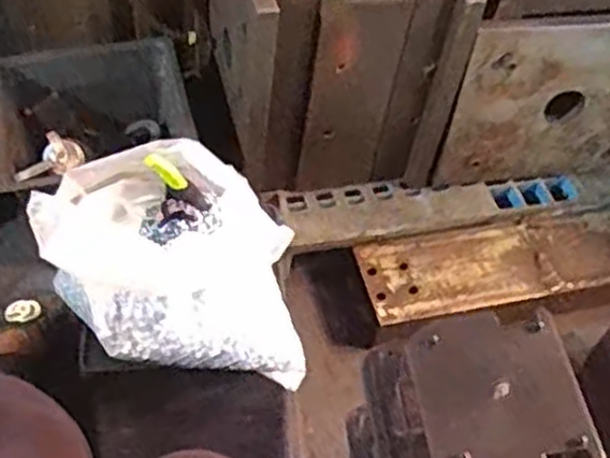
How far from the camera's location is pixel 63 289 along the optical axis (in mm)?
783

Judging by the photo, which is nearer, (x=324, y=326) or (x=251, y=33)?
(x=251, y=33)

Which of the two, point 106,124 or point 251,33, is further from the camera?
point 106,124

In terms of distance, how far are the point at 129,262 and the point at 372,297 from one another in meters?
0.439

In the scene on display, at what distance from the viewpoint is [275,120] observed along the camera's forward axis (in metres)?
1.051

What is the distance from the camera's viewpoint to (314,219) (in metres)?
1.112

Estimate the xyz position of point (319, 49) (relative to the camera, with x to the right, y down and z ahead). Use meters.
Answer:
(0.018, -0.217, 0.962)

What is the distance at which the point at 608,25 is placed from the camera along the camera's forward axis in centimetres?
100.3

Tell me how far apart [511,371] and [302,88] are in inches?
23.00

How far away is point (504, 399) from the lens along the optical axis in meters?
0.499

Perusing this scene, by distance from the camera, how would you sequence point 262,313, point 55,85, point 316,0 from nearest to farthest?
point 262,313 < point 316,0 < point 55,85

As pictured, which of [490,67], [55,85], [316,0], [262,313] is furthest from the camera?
[55,85]

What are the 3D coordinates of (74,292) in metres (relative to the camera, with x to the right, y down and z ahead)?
(-0.220, 0.061, 0.755)

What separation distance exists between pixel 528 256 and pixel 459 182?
14.8cm

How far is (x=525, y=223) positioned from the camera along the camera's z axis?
1.144 meters

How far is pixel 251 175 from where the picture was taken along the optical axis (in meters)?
1.117

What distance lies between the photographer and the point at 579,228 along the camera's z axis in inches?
45.46

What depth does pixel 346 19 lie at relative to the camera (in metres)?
0.942

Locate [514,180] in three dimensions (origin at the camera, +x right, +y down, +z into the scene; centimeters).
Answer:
(31.2, -7.3, 118.0)

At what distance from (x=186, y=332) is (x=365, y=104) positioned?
471 millimetres

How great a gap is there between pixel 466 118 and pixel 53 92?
590 mm

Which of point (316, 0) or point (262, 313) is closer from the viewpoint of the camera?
point (262, 313)

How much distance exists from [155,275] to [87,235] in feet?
0.226
